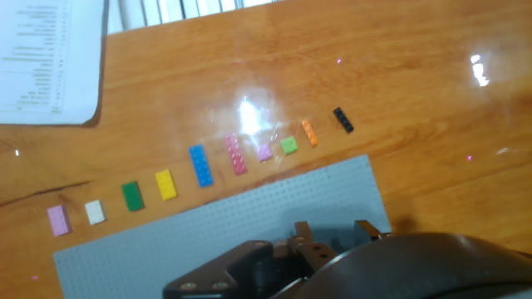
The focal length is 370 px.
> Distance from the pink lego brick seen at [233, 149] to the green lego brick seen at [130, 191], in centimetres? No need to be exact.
13
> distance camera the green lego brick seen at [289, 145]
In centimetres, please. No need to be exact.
45
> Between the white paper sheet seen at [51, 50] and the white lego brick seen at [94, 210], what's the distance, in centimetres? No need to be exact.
20
